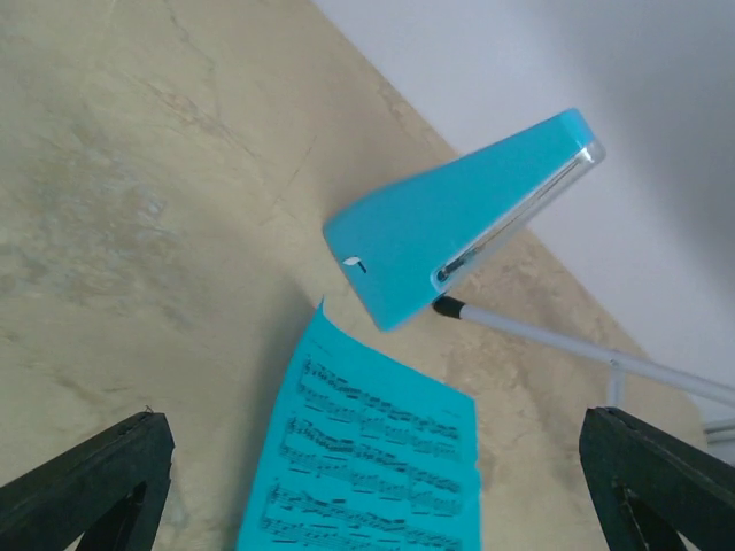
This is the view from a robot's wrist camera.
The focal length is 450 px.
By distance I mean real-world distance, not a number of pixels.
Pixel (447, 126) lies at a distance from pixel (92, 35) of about 16.1 inches.
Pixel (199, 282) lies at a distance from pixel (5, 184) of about 4.4 inches.
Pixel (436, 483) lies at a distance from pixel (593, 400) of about 12.7 inches.
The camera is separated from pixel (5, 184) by 9.3 inches.
